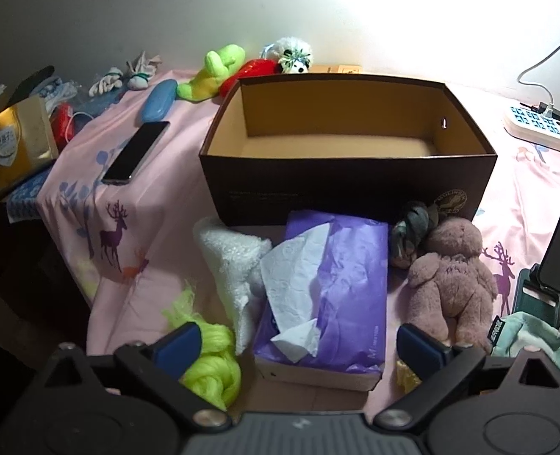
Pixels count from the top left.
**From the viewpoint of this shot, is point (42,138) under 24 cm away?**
no

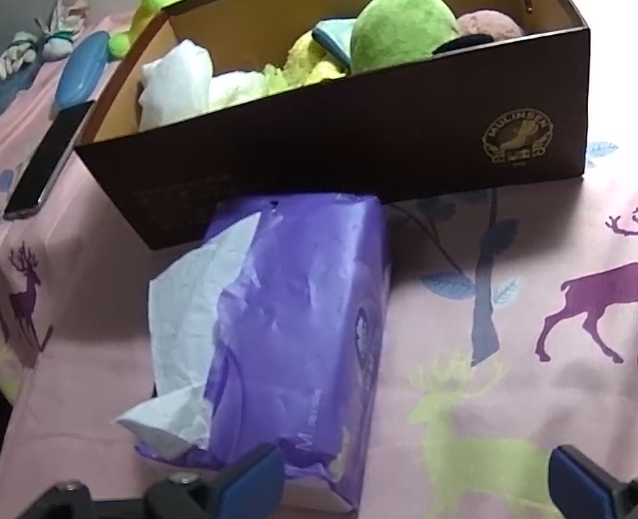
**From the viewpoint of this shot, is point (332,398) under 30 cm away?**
yes

